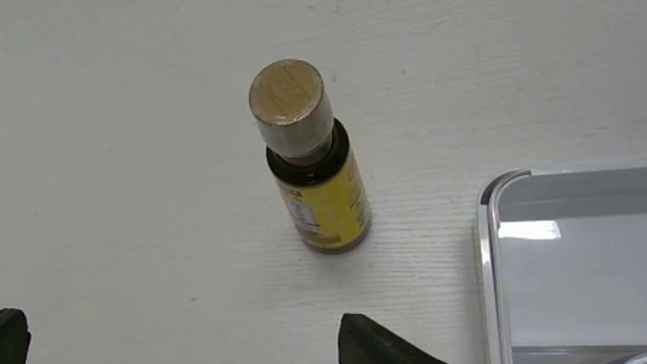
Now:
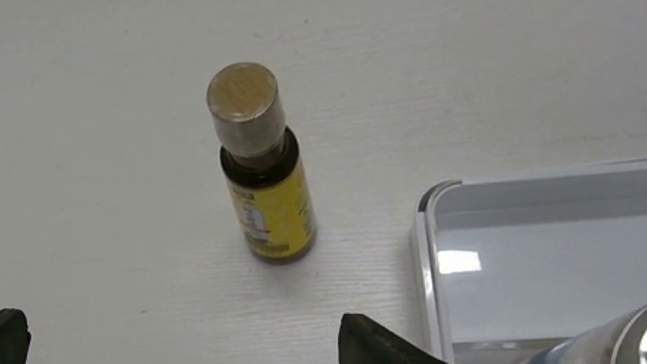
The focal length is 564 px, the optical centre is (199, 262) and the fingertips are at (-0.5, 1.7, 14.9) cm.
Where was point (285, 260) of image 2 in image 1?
[337, 250]
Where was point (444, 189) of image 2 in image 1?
[510, 181]
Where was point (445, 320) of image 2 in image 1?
[505, 318]
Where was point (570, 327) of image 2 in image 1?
out of view
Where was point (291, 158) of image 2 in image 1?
[341, 152]
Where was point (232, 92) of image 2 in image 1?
[275, 93]
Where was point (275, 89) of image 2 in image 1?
[321, 88]
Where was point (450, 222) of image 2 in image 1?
[516, 214]
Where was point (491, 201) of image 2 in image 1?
[565, 190]
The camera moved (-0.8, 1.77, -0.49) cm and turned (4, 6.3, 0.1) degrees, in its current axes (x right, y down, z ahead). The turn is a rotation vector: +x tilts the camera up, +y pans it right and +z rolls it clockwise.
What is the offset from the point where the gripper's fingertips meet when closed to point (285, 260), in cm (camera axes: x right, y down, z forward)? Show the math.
Match in image 1: (337, 250)
Lens distortion: small
Corrected for the turn = (337, 250) rotated by (-4, -6.3, -0.1) degrees = (273, 289)
Disparity in y = 289 − 260 = 29 px
Pixels from centre = 289 − 262 = 27 px
Depth = (focal length × move down − pixels from centre × move ahead) ÷ disparity = (564 × 1.77 − 27 × (-0.49)) ÷ 29 = (998.28 − (-13.23)) ÷ 29 = 1011.51 ÷ 29 = 34.9 cm
Right of the camera = (x − centre x) × depth ÷ focal length = (285 − 199) × 34.9 ÷ 564 = 5.3 cm
Down from the camera = (y − centre y) × depth ÷ focal length = (260 − 262) × 34.9 ÷ 564 = -0.1 cm
From the fingertips = (right, down, depth) − fingertips = (5.3, -0.1, 34.9) − (-0.5, 1.7, 14.9) = (5.8, -1.8, 20.0) cm
Would closing now pinch that exact spot? no
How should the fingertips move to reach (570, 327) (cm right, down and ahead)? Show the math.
Match in image 1: out of view, so can't triangulate
Depth ≈ 29.3 cm
Right of the camera ≈ 19.5 cm
Down from the camera ≈ 3.4 cm
From the fingertips = (right, down, depth) − fingertips = (19.5, 3.4, 29.3) − (-0.5, 1.7, 14.9) = (20.0, 1.7, 14.4) cm
Would closing now pinch that exact spot? no
